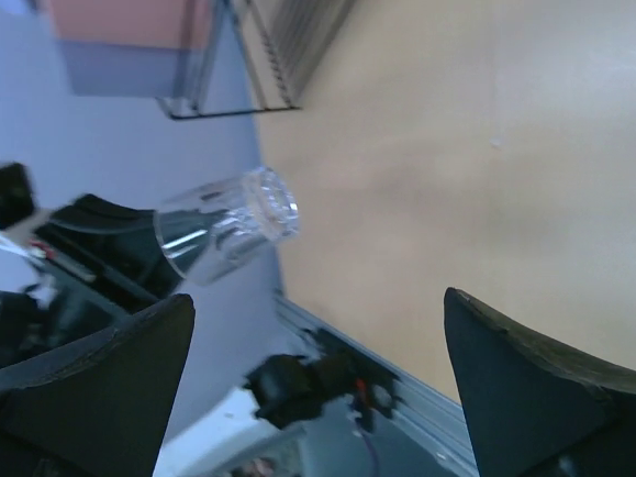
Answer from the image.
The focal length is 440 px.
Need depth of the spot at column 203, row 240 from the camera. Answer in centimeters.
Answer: 26.8 cm
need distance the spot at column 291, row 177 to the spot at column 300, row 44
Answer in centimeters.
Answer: 19.3 cm
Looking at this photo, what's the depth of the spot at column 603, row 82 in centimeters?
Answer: 24.1 cm
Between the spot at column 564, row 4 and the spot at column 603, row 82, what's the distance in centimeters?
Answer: 5.3 cm
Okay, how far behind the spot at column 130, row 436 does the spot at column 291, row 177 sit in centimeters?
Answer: 55.8 cm
